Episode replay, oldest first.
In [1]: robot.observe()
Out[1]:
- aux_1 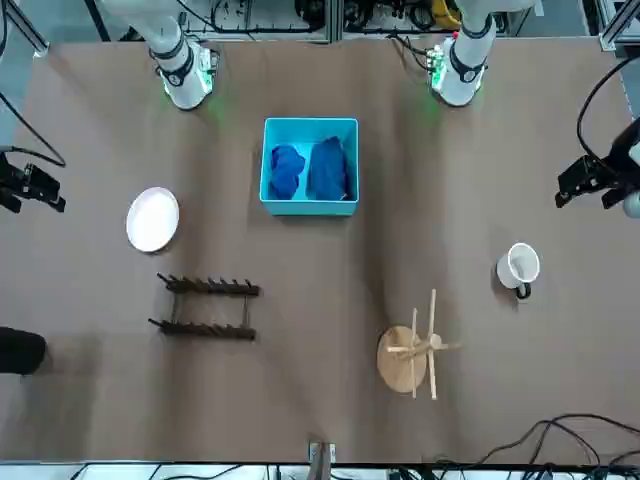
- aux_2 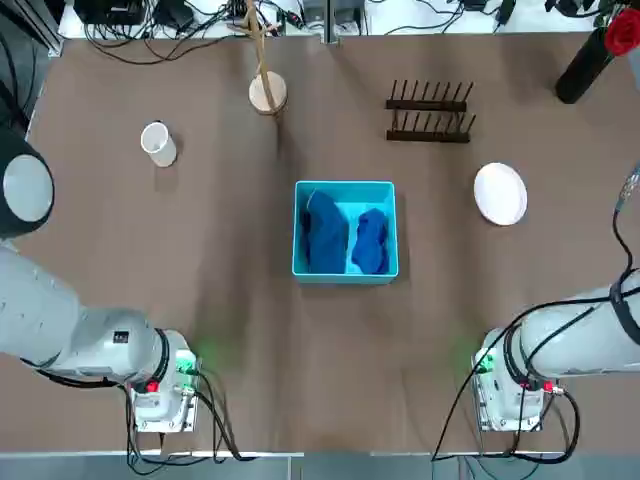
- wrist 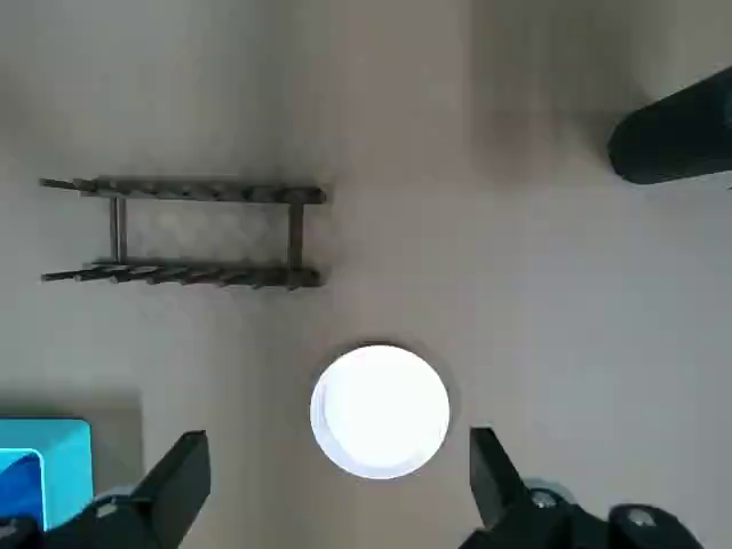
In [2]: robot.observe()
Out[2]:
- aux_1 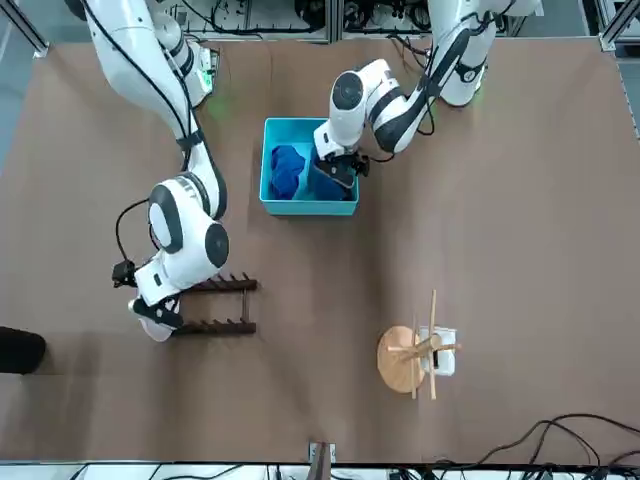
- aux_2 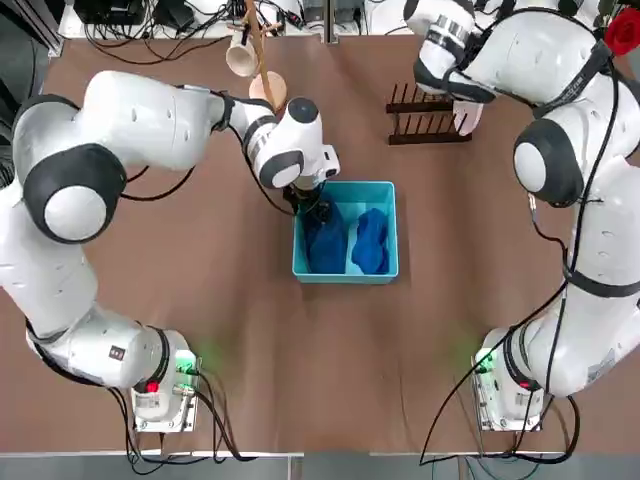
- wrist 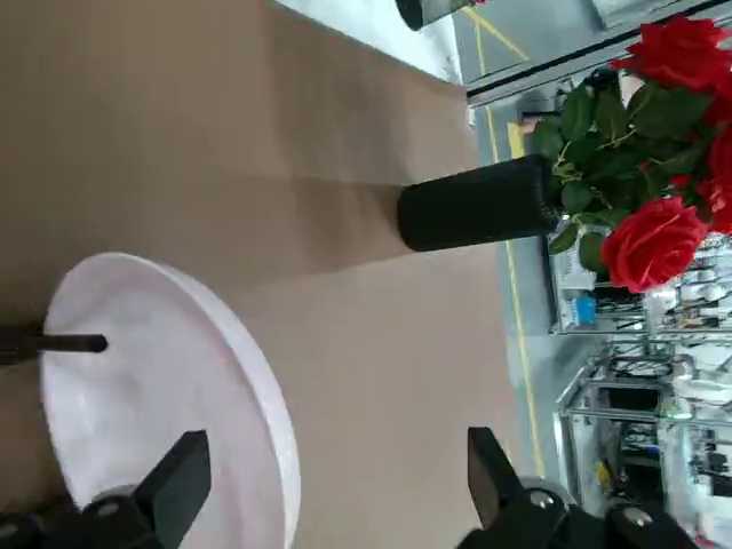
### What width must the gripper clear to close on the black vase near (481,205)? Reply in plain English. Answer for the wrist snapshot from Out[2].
The black vase near (481,205): about 89 millimeters.

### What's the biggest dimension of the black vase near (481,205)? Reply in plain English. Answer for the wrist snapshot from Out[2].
I'd guess 201 millimeters.

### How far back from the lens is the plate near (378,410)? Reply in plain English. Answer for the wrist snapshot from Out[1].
Somewhere near 604 millimeters.

